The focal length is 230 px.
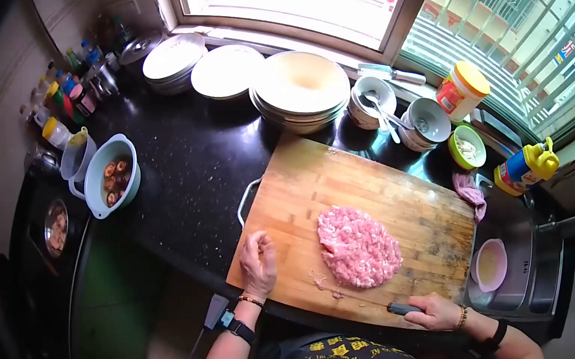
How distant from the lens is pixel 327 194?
478mm

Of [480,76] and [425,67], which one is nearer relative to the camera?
[480,76]

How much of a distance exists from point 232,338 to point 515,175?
0.81 metres

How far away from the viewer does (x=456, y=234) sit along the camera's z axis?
436mm

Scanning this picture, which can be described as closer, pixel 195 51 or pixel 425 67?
pixel 425 67

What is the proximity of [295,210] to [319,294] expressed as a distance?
0.590ft

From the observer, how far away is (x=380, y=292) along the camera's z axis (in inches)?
15.89

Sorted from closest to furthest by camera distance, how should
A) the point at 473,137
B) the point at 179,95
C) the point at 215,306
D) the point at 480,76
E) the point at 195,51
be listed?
the point at 215,306, the point at 480,76, the point at 473,137, the point at 195,51, the point at 179,95

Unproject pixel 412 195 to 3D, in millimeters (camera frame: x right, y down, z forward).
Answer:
(288, 37, 473)

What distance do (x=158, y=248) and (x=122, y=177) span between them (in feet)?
0.67

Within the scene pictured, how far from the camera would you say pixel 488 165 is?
0.50 meters

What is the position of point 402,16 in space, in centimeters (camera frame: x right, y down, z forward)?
(24.8, -37.6, 37.1)

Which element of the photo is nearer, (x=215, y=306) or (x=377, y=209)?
(x=215, y=306)

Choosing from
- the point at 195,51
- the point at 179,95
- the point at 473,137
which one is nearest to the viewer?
the point at 473,137

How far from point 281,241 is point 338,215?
126 millimetres

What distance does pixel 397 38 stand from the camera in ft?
1.42

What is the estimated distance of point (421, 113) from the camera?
0.46 metres

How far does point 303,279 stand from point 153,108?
658 millimetres

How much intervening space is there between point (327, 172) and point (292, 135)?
12.0cm

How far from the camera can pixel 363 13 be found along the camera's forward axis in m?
0.69

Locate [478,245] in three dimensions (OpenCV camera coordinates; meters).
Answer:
(0.702, 0.246, 0.603)

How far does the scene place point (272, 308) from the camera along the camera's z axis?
408mm

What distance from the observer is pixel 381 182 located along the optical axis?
0.48 meters
